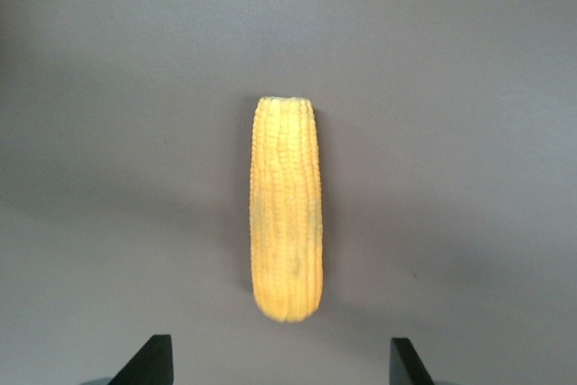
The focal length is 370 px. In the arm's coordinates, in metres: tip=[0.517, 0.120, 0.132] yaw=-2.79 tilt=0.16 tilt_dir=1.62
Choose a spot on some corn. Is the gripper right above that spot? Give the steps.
Corn: at (286, 228)
Spot straight below the gripper: (297, 268)
Gap right in the picture ≈ -0.007 m
Gap up in the picture ≈ 0.027 m
Picture right, in the arm's axes = (cos(yaw), sin(yaw)) = (cos(-2.79), sin(-2.79)) = (-0.939, -0.344)
Picture up, in the arm's axes = (-sin(yaw), cos(yaw)) = (0.344, -0.939)
Move = gap right × picture right + gap up × picture up = -0.007 × (-0.939, -0.344) + 0.027 × (0.344, -0.939) = (0.016, -0.023) m
New position = tip + move = (0.517, 0.120) + (0.016, -0.023) = (0.533, 0.097) m
Distance to move = √(0.016² + (-0.023)²) = 0.028 m
Lined up (within 0.02 m)? 0.028 ≥ 0.02, so no
